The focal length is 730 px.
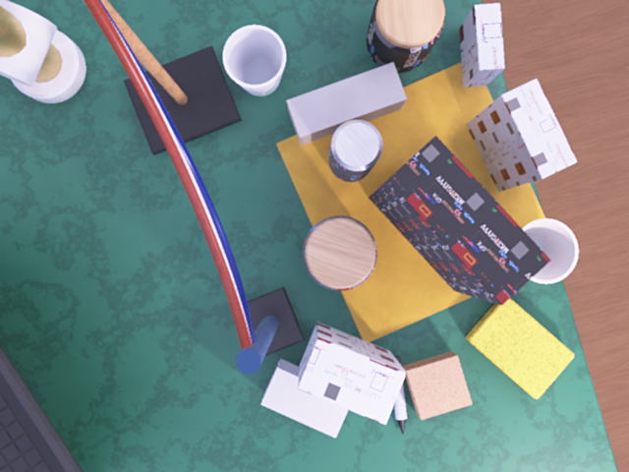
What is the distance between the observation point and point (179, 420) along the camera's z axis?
0.876 m

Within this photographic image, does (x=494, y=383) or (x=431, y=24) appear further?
(x=494, y=383)

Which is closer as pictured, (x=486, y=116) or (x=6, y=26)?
(x=6, y=26)

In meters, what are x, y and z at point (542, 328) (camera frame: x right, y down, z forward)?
(0.265, 0.108, 0.850)

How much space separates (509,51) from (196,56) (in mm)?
858

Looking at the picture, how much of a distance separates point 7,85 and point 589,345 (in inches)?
46.98

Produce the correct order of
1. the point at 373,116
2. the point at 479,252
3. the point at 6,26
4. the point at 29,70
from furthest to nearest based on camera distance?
1. the point at 373,116
2. the point at 29,70
3. the point at 6,26
4. the point at 479,252

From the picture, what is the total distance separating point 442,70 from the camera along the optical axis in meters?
0.885

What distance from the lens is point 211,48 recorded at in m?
0.870

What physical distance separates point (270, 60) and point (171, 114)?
0.135 meters

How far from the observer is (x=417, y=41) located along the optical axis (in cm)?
76.9

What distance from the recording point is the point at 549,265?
85.1cm

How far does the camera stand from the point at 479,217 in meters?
0.655

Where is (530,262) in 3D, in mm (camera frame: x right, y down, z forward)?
(194, 23, 654)

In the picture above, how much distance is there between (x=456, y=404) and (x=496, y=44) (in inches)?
16.05

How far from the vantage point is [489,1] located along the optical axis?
151.2cm

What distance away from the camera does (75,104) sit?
34.75 inches
